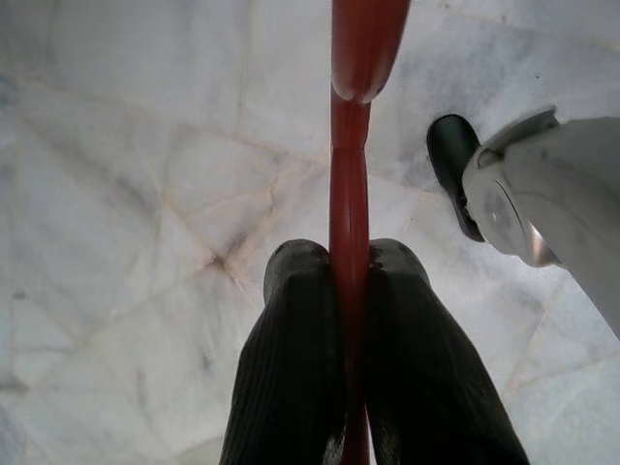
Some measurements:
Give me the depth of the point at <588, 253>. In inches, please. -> Looks like 6.8 inches.
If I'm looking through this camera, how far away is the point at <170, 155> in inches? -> 25.6 inches or so.
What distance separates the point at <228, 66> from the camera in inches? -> It's 23.6 inches away.
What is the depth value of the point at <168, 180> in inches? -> 26.1 inches or so.
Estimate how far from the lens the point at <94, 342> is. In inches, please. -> It's about 31.4 inches away.
